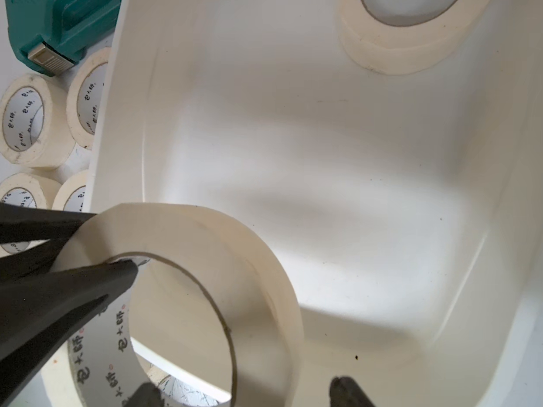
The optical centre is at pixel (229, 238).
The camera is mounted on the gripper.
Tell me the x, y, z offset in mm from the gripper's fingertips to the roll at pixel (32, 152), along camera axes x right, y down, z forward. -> (-259, -146, 272)
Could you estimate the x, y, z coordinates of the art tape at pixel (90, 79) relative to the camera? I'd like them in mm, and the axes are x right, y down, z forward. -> (-174, -170, 346)
